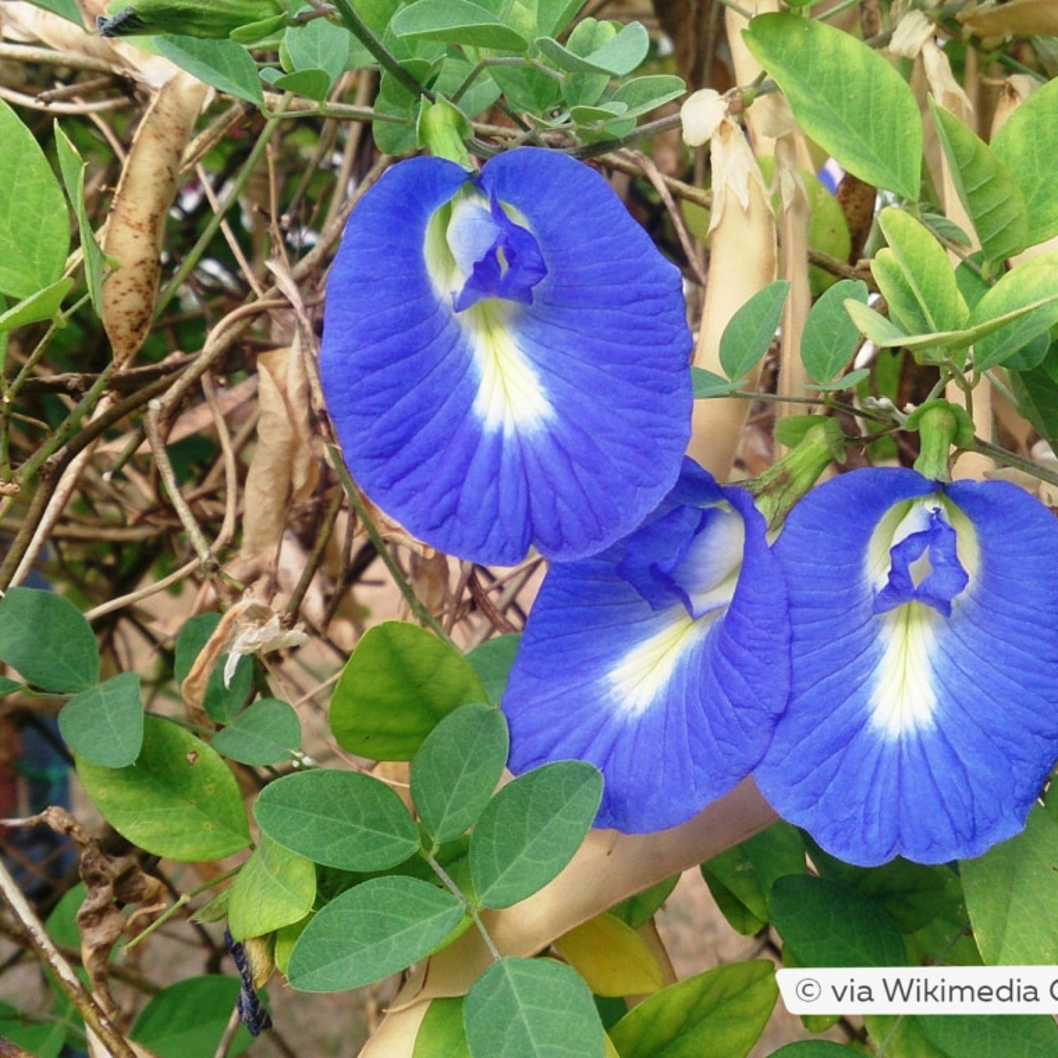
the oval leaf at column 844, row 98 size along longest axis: 0.026 metres
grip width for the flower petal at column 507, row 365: 0.040 metres
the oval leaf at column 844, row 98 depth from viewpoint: 0.211 metres
